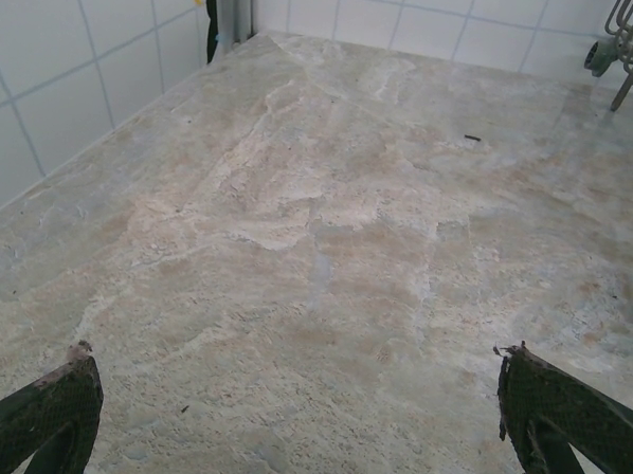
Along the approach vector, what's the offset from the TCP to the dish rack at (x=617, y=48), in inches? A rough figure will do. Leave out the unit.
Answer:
13
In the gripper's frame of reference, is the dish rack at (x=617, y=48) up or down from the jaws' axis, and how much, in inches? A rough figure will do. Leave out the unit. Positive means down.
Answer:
-2
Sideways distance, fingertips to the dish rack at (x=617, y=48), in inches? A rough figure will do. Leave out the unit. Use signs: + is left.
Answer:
-11
